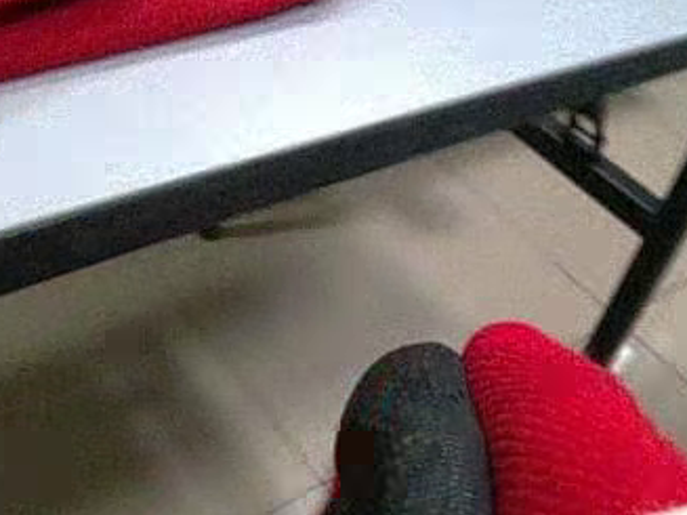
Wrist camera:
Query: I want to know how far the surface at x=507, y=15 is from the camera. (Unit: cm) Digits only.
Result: 23.9
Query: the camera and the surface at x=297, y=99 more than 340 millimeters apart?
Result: no
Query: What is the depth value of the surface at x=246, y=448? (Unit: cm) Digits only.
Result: 95.0
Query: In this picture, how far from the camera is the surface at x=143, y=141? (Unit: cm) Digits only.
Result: 16.9
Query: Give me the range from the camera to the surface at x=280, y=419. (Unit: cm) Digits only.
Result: 98.7
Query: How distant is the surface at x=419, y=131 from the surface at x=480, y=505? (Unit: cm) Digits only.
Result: 14.7
